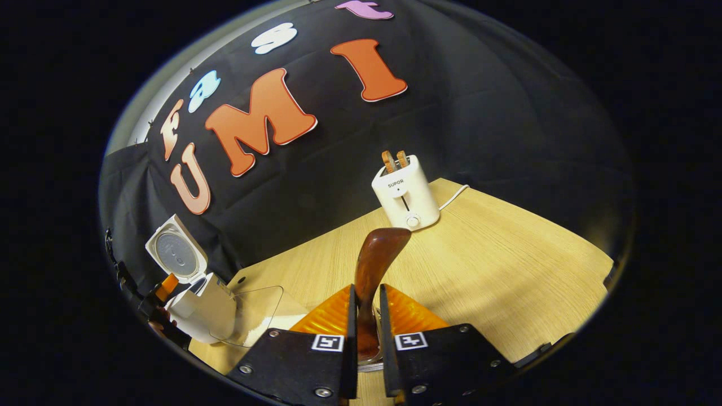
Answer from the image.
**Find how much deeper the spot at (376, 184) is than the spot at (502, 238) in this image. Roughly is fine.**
Estimated 0.11m.

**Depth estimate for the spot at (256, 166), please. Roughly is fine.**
The spot at (256, 166) sits about 0.49m away.

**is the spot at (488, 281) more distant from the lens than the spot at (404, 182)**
nope

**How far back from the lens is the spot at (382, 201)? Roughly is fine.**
I'd say 0.37m.

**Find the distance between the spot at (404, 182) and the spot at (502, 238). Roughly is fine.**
I'd say 0.22m.

